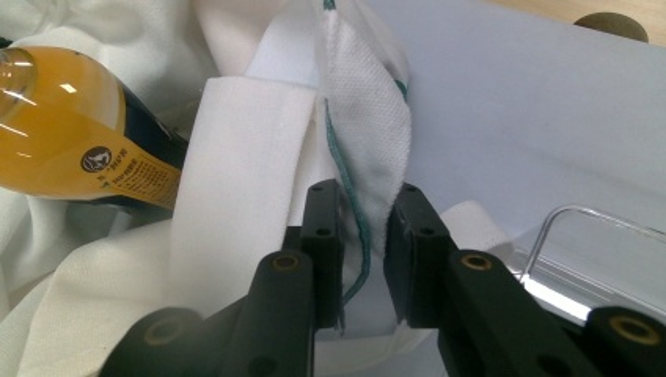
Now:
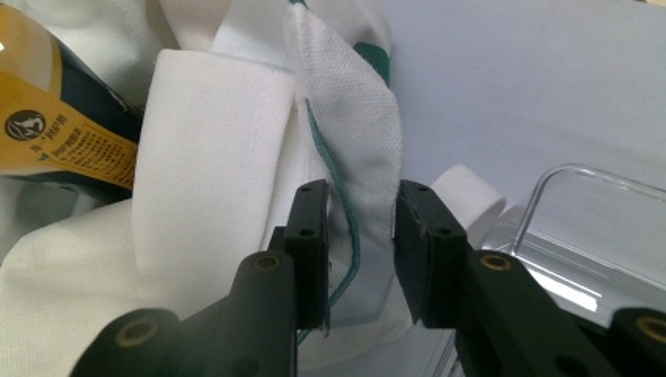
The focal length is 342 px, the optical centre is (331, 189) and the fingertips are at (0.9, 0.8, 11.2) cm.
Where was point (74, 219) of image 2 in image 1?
[120, 235]
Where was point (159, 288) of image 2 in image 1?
[186, 292]
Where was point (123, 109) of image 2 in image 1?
[168, 138]
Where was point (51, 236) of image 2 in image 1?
[99, 249]
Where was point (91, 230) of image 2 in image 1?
[134, 244]
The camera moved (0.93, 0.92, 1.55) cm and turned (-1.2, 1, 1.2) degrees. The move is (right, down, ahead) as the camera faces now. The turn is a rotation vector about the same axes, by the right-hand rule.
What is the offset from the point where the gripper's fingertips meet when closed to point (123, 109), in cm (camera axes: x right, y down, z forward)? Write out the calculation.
Match in image 1: (168, 138)
Lens distortion: small
Without the rotation = (168, 138) rotated by (1.2, -1, -1.2) degrees = (159, 134)
Disparity in x = 159 - 123 = 36 px
Pixels from centre = 159 - 331 = -172 px
Depth = (focal length × move right - pixels from centre × move ahead) / disparity = (342 × 0.93 - (-172) × 1.55) / 36 = (318.06 - (-266.6)) / 36 = 584.66 / 36 = 16.2 cm
Right of the camera = (x - centre x) × depth / focal length = (123 - 331) × 16.2 / 342 = -9.9 cm
Down from the camera = (y - centre y) × depth / focal length = (109 - 189) × 16.2 / 342 = -3.8 cm
From the fingertips = (right, down, depth) - fingertips = (-9.9, -3.8, 16.2) - (0.9, 0.8, 11.2) = (-10.8, -4.6, 5.0) cm
Is that point where the fingertips would close? no
